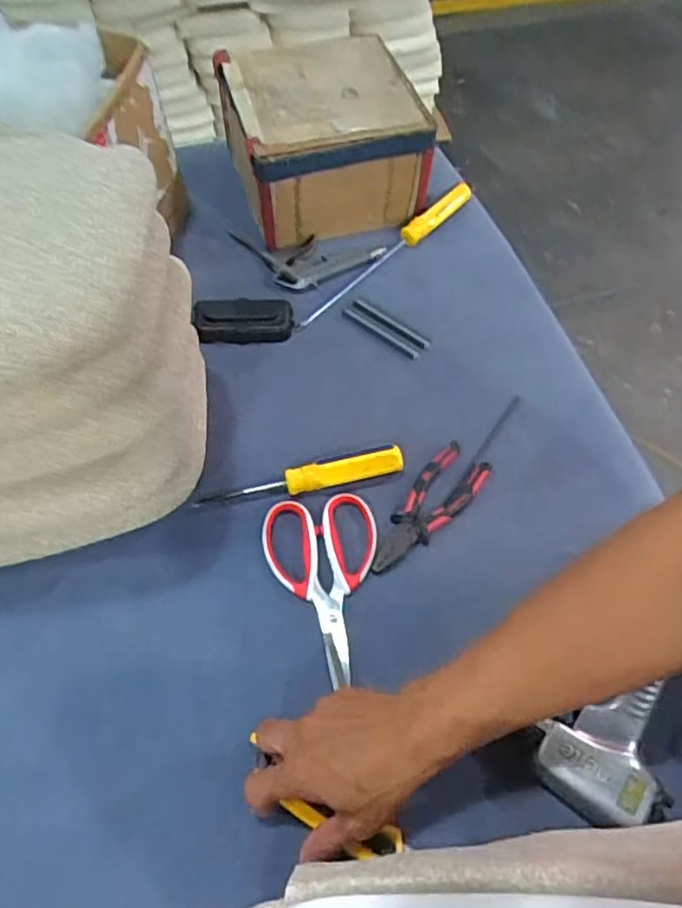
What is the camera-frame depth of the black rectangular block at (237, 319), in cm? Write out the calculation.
Edges: (192, 321), (294, 321)
Actual size across the line of sight ≈ 11.3 cm
Size in the image = 294 - 192 = 102 px
Focal length ≈ 630 px
Distance = focal length × actual size / size in the image = 630 × 11.3 / 102 = 69.8 cm
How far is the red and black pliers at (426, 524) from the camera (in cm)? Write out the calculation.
Edges: (486, 461), (373, 574)
Actual size across the line of sight ≈ 15.1 cm
Size in the image = √((486 - 373)² + (574 - 461)²) = 160 px
Distance = focal length × actual size / size in the image = 630 × 15.1 / 160 = 59.5 cm
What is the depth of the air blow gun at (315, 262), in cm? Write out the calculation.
Edges: (229, 236), (386, 251)
Actual size across the line of sight ≈ 18.9 cm
Size in the image = √((386 - 229)² + (251 - 236)²) = 158 px
Distance = focal length × actual size / size in the image = 630 × 18.9 / 158 = 75.4 cm
